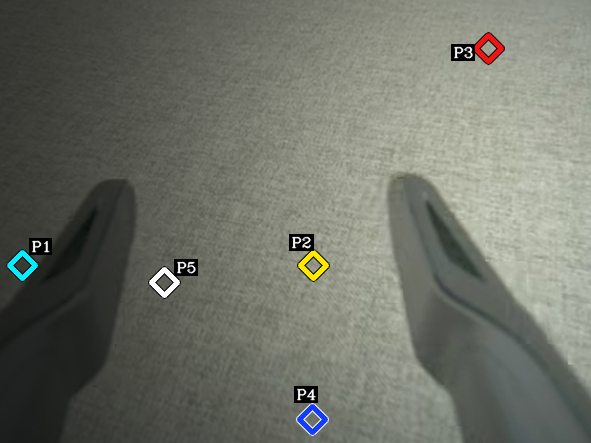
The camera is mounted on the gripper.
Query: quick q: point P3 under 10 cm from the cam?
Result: No.
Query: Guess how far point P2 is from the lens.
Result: The depth is 16.6 cm.
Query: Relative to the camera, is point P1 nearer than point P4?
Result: No.
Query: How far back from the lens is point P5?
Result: The depth is 16.2 cm.
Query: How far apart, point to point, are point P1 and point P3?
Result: My estimate is 18.4 cm.
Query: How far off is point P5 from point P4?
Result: approx 5.0 cm
